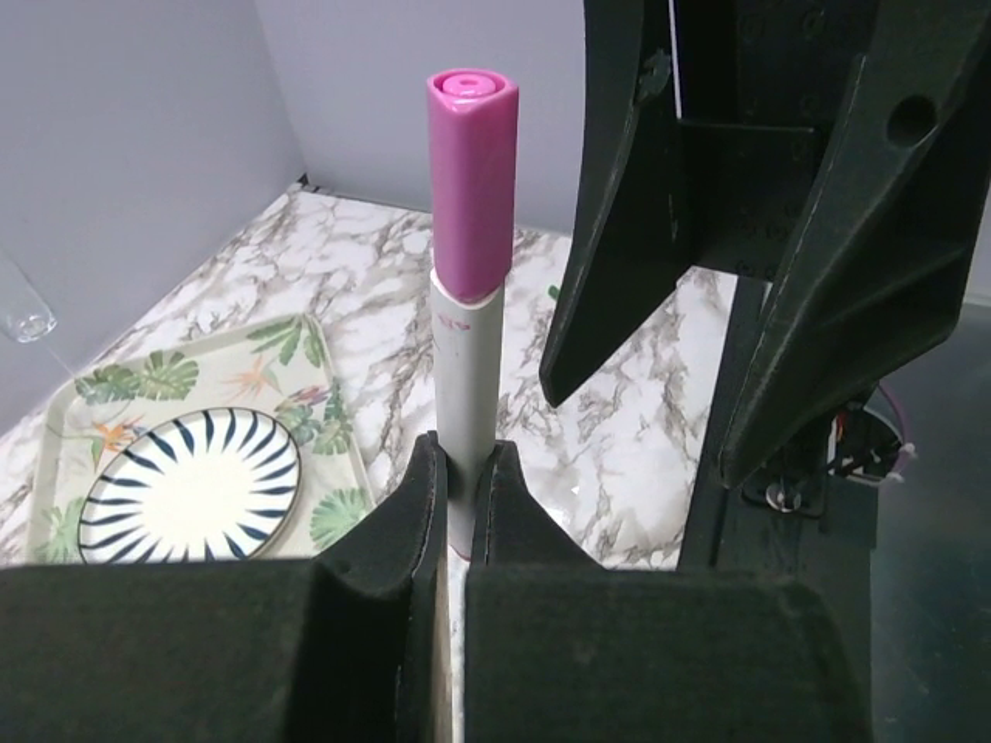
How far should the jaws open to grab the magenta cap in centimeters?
1.1 cm.
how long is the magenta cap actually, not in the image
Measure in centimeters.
3.4 cm.
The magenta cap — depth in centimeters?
7.6 cm.
